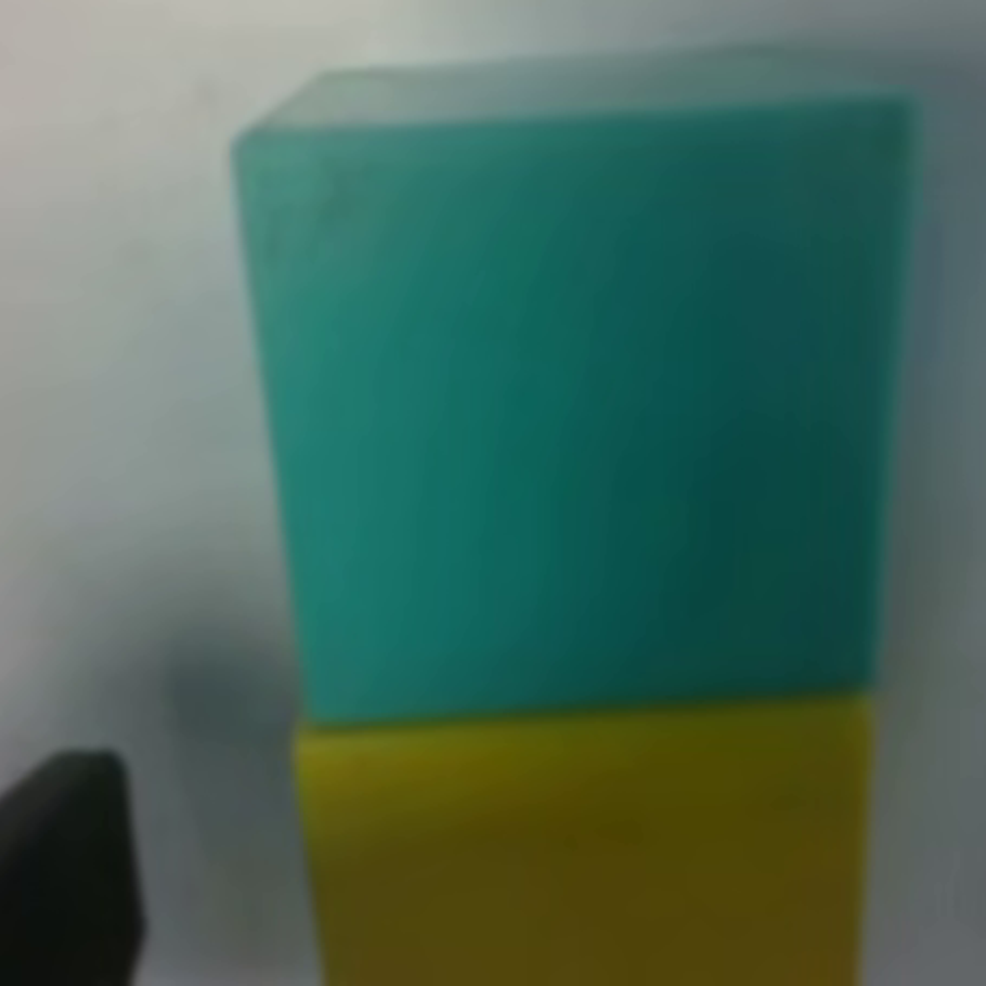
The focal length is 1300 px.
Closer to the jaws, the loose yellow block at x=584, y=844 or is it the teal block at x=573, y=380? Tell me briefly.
Nearer: the loose yellow block

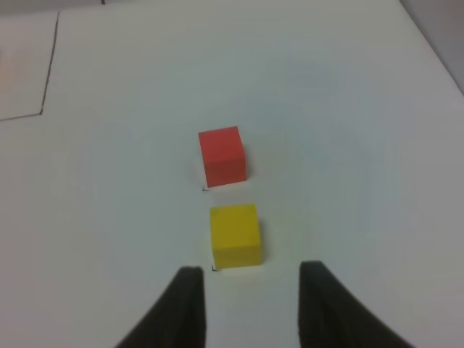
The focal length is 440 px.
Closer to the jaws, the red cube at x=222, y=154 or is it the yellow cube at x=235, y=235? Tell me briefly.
Nearer: the yellow cube

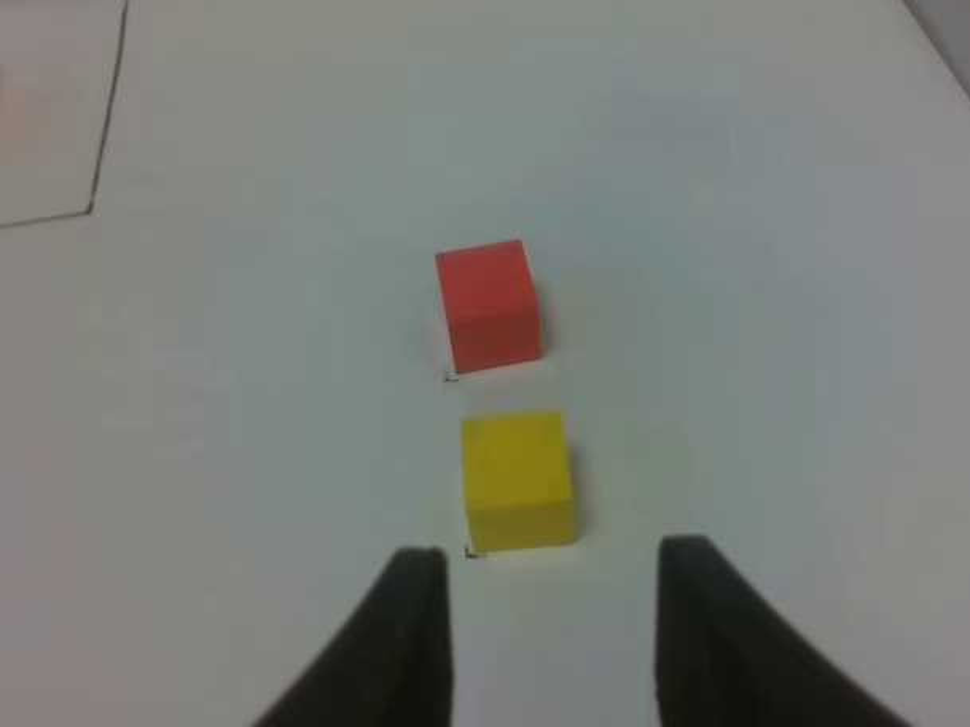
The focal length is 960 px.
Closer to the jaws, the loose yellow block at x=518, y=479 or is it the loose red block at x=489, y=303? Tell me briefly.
Nearer: the loose yellow block

